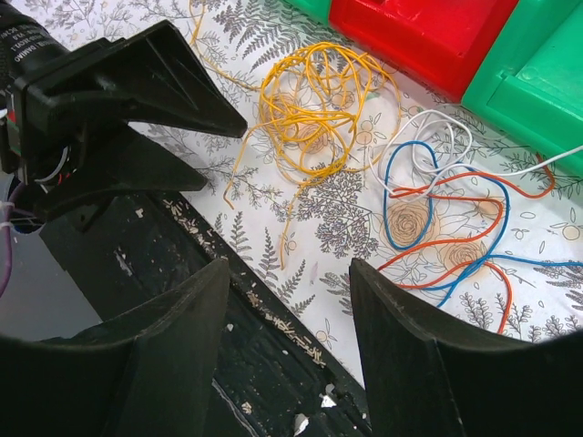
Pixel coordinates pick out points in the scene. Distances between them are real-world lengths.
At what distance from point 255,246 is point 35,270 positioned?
0.271 m

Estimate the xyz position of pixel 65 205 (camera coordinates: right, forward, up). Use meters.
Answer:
(-0.155, 0.243, 0.012)

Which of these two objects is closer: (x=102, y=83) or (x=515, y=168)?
(x=102, y=83)

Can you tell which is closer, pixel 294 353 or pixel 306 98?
pixel 294 353

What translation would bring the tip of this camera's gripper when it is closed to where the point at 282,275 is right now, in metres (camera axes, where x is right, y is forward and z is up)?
(-0.006, 0.136, -0.023)

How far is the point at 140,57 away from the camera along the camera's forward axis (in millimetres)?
207

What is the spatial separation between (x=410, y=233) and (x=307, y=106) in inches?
5.38

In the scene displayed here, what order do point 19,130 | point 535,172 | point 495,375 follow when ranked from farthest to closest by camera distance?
1. point 535,172
2. point 19,130
3. point 495,375

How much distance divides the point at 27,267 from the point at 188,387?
15.97 inches

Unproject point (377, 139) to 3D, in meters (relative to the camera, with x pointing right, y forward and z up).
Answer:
(0.066, 0.276, 0.064)

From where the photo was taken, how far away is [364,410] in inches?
9.92

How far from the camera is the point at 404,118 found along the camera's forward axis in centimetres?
27.1

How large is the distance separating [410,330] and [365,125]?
230mm

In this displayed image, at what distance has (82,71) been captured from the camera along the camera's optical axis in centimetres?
17.3

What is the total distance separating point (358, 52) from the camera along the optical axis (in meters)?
0.294

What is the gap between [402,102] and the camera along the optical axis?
27.4 cm

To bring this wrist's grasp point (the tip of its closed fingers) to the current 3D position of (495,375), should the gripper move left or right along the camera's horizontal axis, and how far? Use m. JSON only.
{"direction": "right", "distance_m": 0.029}

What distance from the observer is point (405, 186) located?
0.861 ft

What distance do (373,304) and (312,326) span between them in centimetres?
17.2

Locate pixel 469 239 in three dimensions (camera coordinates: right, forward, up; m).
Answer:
(0.121, 0.242, -0.012)

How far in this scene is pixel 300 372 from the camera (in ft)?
0.895

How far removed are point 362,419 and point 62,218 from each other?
0.359 m

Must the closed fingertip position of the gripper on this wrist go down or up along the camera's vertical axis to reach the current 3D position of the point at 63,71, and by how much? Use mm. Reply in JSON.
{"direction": "up", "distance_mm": 91}

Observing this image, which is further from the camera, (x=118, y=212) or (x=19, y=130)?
(x=118, y=212)

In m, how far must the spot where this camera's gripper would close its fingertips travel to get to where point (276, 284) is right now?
0.141

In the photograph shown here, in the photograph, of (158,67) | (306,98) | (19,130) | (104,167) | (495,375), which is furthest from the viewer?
(306,98)

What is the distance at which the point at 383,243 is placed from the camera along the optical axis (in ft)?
0.859
